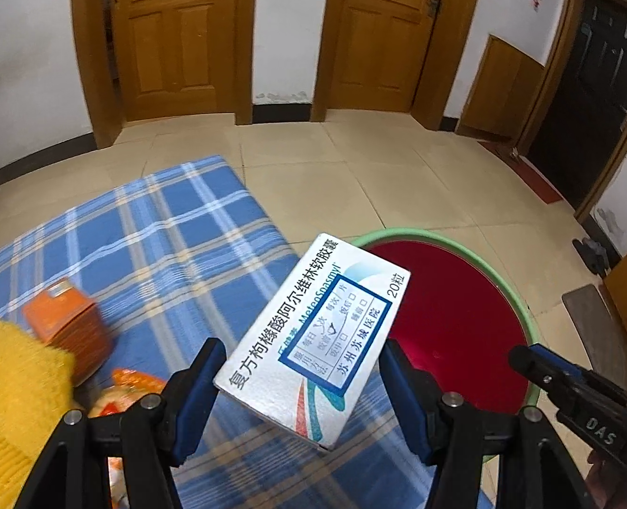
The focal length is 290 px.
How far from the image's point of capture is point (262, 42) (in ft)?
3.929

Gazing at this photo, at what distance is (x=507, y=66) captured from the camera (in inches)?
57.13

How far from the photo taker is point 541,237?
48.87 inches

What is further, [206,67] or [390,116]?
[390,116]

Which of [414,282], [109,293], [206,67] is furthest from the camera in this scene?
[206,67]

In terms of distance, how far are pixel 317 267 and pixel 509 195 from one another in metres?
1.826

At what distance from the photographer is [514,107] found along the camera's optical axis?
1.744 meters

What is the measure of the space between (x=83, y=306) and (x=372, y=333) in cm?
16.2

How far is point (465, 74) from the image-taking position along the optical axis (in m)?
1.546

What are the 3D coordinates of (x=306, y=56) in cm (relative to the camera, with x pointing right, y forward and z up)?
(-2.9, 132.3, 108.4)

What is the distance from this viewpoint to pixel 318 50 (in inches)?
51.58

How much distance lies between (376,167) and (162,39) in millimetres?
1473

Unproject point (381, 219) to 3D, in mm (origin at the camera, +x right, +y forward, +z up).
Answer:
(270, 1124, 139)

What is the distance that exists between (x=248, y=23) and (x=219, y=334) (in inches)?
60.96

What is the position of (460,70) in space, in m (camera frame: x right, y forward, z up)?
(1.012, 1.517, 1.277)

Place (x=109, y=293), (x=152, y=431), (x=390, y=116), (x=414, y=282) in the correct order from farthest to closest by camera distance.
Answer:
(x=390, y=116), (x=414, y=282), (x=109, y=293), (x=152, y=431)

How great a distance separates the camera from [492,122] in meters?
1.873

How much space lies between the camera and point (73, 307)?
12.8 cm

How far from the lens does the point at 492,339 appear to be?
292 mm

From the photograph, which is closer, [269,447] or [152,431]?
[152,431]

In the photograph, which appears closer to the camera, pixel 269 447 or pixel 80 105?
pixel 269 447

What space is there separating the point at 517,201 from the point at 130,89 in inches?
99.18

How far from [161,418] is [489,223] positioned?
148.2cm
